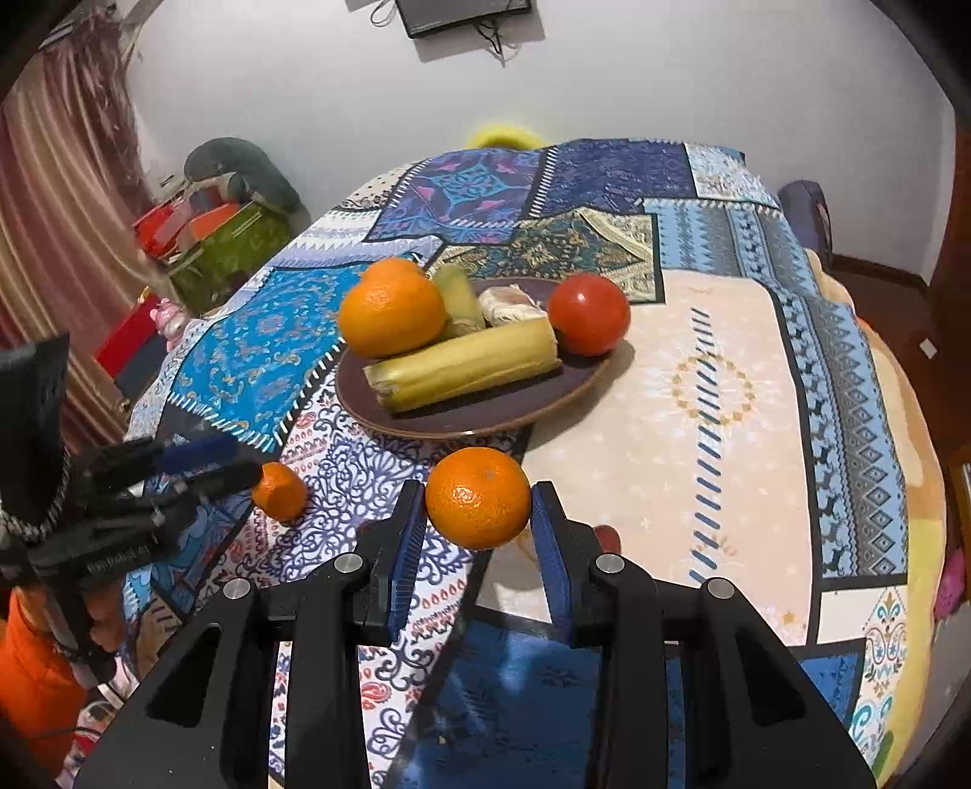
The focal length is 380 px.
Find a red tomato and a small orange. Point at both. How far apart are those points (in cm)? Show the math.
Red tomato: at (588, 308), depth ≈ 19.0 cm
Small orange: at (477, 491), depth ≈ 10.7 cm
Gap in the image plane ≈ 9.7 cm
Depth gap = 19.0 - 10.7 = 8.3 cm
Total distance = sqrt(gap in the image plane^2 + depth gap^2) = sqrt(9.7^2 + 8.3^2) = 12.8 cm
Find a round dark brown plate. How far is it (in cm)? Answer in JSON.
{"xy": [429, 423], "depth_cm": 20.6}
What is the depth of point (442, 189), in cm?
45.9
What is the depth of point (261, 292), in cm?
44.5
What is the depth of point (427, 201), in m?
0.444
